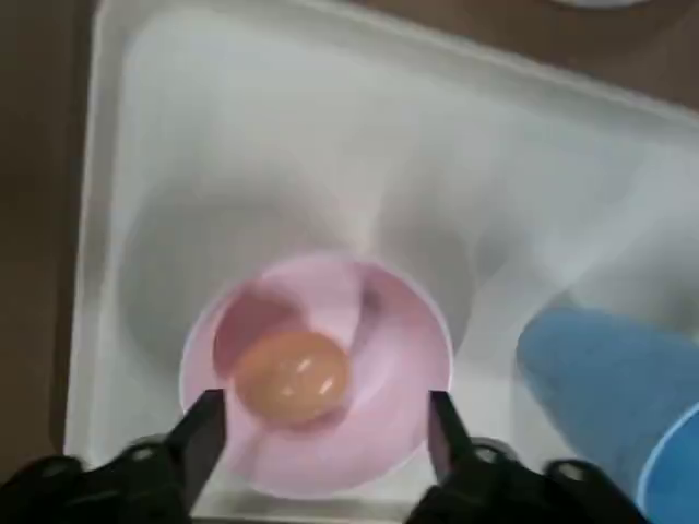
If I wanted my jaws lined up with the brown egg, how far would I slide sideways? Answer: left 0.021 m
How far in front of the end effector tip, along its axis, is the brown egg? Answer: 0.046 m
